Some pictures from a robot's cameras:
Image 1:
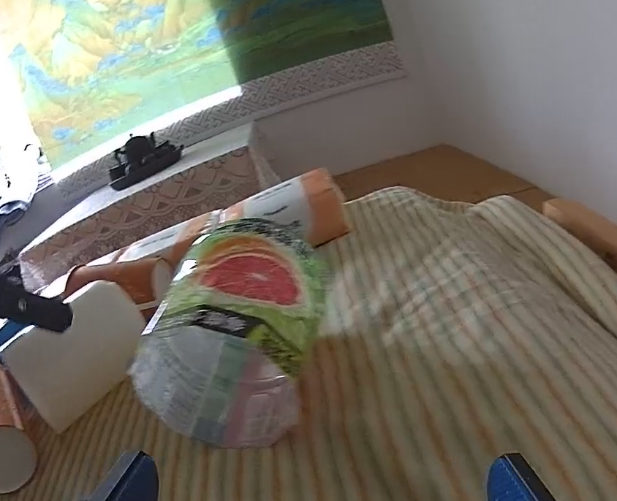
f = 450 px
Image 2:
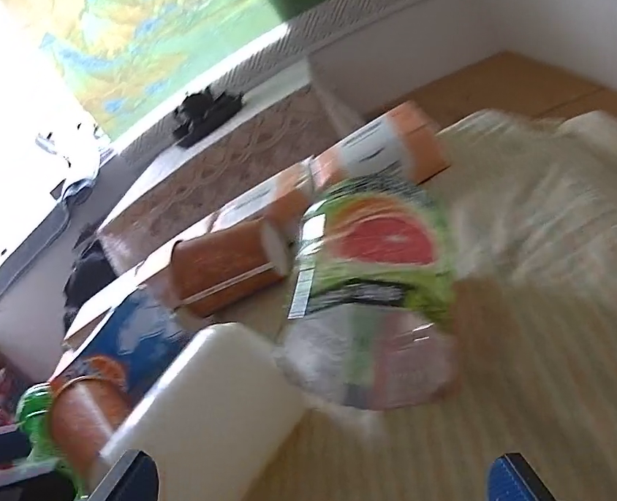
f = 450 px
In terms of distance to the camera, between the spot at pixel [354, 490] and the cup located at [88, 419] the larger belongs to the cup located at [88, 419].
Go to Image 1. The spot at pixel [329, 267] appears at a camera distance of 35.0 cm.
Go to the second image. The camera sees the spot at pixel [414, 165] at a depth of 36.5 cm.
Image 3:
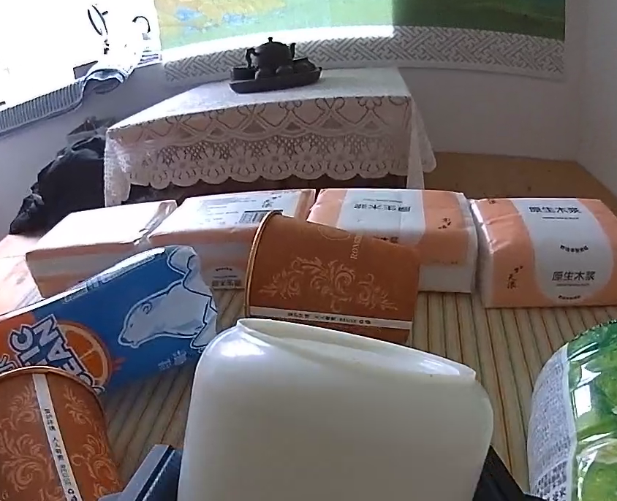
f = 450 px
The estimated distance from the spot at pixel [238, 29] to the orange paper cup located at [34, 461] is 165.8 cm.
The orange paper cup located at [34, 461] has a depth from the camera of 12.3 cm.
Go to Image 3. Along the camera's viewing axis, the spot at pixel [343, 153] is 96.9 cm out.
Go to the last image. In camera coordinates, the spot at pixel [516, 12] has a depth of 132.9 cm.
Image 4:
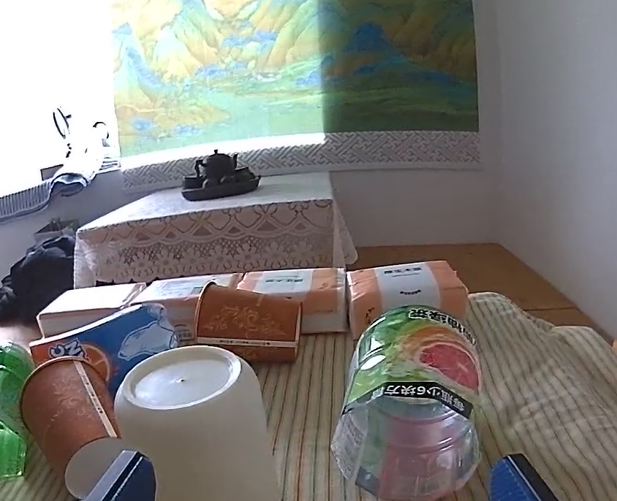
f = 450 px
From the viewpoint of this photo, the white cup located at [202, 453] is 17.4 cm away.
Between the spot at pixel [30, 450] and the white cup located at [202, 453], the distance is 21.5 cm.
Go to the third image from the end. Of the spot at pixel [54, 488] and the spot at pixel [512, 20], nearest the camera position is the spot at pixel [54, 488].
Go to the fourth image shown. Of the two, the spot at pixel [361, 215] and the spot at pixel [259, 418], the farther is the spot at pixel [361, 215].
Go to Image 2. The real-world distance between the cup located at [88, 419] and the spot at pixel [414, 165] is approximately 31.5 cm.
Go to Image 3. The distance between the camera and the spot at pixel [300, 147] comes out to 97.6 cm.
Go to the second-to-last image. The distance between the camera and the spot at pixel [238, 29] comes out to 151.1 cm.
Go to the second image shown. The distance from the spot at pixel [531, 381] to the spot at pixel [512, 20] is 161.0 cm.
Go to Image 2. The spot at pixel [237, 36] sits 157.9 cm from the camera.
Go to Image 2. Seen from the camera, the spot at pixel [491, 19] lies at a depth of 151.5 cm.
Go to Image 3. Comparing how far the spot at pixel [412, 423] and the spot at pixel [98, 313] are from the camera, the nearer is the spot at pixel [412, 423].
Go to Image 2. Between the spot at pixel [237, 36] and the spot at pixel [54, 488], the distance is 171.8 cm.
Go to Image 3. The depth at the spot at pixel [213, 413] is 8.1 cm.
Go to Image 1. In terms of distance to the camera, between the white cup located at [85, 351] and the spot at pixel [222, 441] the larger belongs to the white cup located at [85, 351].
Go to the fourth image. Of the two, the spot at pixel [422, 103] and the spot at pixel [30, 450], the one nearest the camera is the spot at pixel [30, 450].
